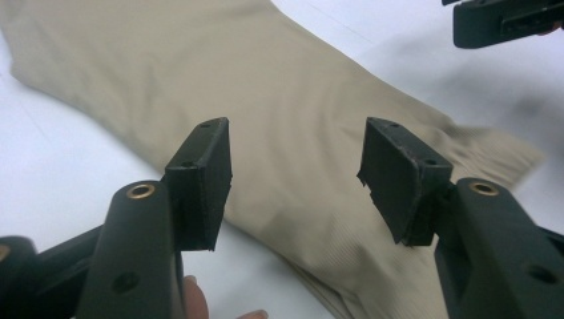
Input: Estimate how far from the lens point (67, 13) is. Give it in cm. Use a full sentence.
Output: Seen from the camera, point (67, 13) lies at a depth of 23.4 cm.
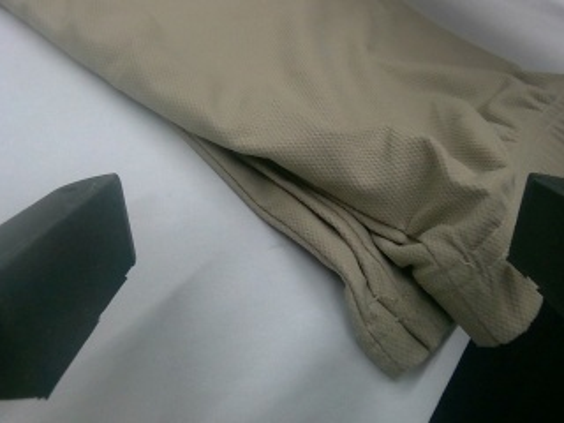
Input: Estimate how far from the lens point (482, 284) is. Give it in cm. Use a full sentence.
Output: Seen from the camera, point (482, 284) lies at a depth of 9.1 cm.
